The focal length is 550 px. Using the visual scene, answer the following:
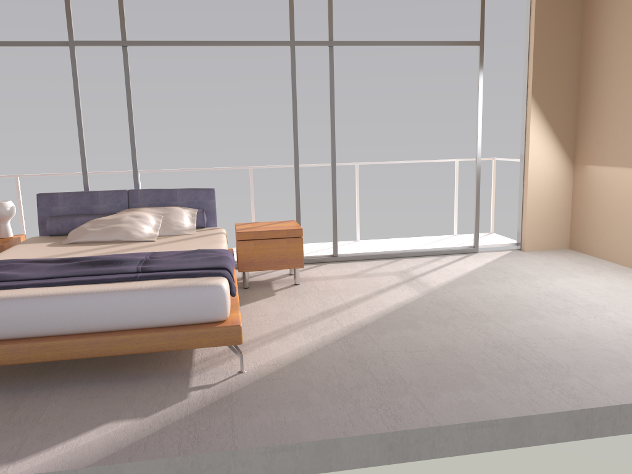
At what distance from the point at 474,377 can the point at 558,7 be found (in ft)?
15.7

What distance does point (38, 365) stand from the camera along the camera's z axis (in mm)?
3567

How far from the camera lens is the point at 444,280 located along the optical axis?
536 cm

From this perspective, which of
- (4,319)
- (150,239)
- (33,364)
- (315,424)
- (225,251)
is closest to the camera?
(315,424)

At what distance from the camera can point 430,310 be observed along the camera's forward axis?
4.47 metres

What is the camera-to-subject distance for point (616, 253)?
19.1 ft

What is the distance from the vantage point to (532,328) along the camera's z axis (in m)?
3.99

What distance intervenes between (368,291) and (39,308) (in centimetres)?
282

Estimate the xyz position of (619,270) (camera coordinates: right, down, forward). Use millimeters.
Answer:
(3092, 337, 5579)

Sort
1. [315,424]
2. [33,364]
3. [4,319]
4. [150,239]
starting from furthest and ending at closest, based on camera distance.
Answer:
[150,239]
[33,364]
[4,319]
[315,424]

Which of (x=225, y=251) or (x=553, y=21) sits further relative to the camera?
(x=553, y=21)

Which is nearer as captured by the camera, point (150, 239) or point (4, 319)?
point (4, 319)

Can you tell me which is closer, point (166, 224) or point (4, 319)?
point (4, 319)

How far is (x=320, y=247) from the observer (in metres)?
6.74

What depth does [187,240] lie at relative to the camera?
4730 millimetres

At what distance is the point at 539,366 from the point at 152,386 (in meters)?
2.34

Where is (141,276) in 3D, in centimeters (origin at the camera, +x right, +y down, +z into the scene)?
(-109, 24, 341)

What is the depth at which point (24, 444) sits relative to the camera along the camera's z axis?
2635 mm

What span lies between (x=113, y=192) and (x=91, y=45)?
1.51m

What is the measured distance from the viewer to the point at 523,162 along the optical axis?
6459 millimetres

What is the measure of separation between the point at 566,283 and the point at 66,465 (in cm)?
442

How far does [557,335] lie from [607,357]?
0.43 metres

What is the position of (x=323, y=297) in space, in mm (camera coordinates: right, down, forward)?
(64, 541, 4919)
